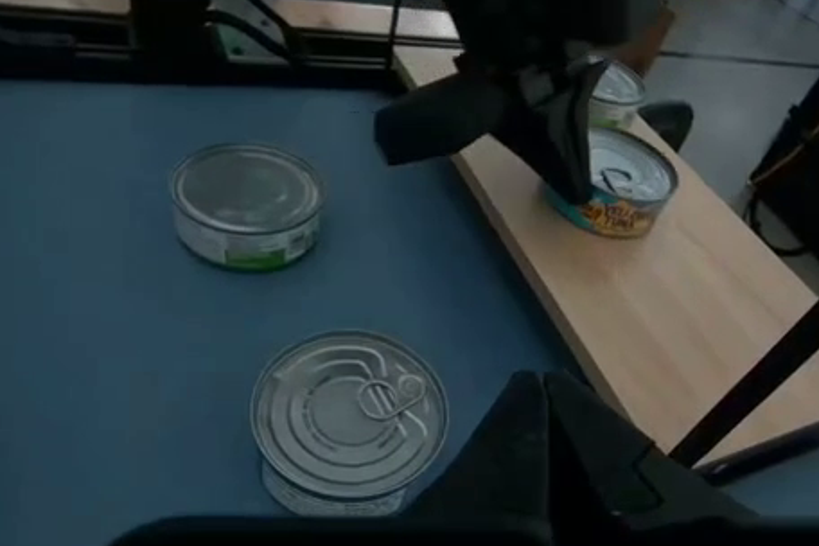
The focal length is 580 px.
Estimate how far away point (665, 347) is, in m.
0.318
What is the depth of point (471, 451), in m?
0.072
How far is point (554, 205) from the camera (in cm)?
37.9
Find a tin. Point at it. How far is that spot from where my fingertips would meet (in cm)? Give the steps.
Where the fingertips would meet: pixel (535, 397), depth ≈ 10.9 cm
Tin: pixel (245, 185), depth ≈ 33.9 cm
Ahead = object depth - fingertip depth = 33.9 - 10.9 = 23.0 cm
Right of the fingertips ≈ -14.7 cm
Down from the fingertips ≈ -8.4 cm
Distance = sqrt(ahead^2 + right^2 + down^2) = sqrt(23.0^2 + (-14.7)^2 + (-8.4)^2) = 28.6 cm
